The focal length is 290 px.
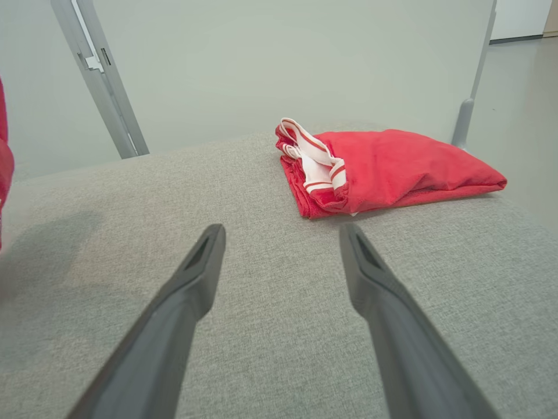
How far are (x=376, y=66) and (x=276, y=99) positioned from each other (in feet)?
0.93

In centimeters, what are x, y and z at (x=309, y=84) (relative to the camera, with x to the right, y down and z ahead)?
(8.1, -33.2, 75.8)

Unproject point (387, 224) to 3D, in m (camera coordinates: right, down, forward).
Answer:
(0.098, 0.014, 0.262)

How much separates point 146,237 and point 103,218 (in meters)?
0.07

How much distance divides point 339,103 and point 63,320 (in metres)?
0.79

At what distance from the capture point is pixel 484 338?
0.590 feet

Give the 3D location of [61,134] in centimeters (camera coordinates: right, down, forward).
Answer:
(-53.4, -18.3, 67.4)

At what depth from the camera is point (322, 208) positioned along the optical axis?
26.3 cm

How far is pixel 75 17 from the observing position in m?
0.56

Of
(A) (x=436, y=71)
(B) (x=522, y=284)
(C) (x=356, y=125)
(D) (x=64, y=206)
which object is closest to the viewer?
(B) (x=522, y=284)

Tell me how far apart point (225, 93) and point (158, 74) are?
16.1 centimetres

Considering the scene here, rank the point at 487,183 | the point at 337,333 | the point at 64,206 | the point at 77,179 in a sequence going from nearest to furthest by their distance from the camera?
1. the point at 337,333
2. the point at 487,183
3. the point at 64,206
4. the point at 77,179

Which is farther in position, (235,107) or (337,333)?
(235,107)

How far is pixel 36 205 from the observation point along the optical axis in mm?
333

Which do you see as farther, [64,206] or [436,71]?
[436,71]

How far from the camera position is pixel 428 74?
81.5cm

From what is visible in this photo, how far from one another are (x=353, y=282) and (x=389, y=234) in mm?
180

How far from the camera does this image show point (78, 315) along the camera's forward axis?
0.20 m

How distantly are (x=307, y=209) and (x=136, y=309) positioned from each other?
0.530 ft

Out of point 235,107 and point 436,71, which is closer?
point 235,107

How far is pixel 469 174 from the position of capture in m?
0.29

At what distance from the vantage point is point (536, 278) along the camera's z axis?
0.21 metres

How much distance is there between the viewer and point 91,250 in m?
0.26
